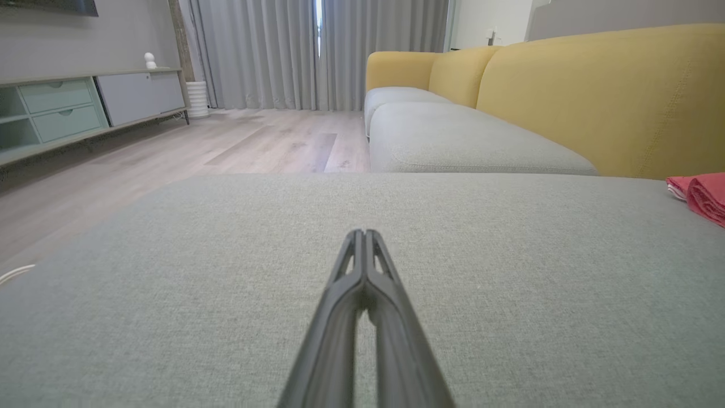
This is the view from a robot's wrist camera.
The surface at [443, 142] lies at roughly 73cm from the camera.
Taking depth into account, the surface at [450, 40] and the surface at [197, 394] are 369cm apart.
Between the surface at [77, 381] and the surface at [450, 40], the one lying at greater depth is the surface at [450, 40].
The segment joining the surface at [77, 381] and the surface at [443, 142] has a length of 75cm.
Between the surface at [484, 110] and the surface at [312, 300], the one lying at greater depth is the surface at [484, 110].
